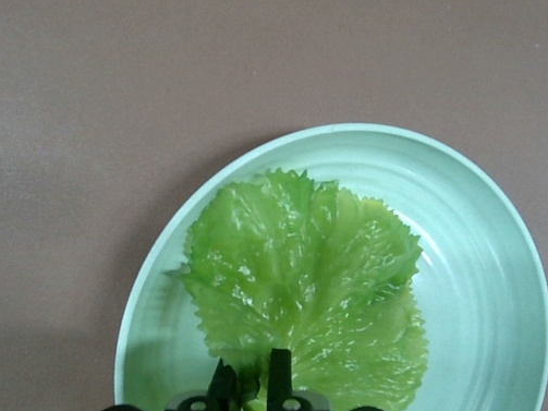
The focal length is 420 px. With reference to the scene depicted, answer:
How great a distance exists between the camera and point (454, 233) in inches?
7.75

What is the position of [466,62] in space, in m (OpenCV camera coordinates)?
(0.097, -0.072, 0.215)

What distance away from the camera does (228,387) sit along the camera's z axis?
13.0 centimetres

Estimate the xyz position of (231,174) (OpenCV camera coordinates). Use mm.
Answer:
(-16, -11, 156)

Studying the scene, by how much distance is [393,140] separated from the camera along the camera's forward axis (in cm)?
17.7

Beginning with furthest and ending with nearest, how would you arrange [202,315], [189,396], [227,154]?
[227,154] > [202,315] > [189,396]

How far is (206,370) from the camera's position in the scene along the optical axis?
0.570 ft

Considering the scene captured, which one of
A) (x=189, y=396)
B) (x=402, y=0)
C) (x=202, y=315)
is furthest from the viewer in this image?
(x=402, y=0)

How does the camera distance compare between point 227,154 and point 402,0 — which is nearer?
point 227,154

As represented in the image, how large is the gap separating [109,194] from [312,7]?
12.1 centimetres

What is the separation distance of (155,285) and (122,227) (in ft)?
0.102

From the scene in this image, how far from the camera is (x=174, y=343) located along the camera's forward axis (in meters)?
0.169

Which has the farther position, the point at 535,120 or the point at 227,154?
the point at 535,120

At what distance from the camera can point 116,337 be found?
0.172 m

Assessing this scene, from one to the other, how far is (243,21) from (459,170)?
114 millimetres

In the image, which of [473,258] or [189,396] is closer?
[189,396]

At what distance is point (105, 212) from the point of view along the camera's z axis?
0.171 metres

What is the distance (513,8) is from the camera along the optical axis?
0.729ft

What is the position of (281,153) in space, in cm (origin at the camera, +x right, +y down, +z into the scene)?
(0.3, -2.0, 16.4)

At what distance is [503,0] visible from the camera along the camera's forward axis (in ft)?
0.723

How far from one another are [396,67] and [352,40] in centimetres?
2.5

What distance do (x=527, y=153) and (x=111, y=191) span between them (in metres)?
0.209

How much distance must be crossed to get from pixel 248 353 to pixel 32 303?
0.089m
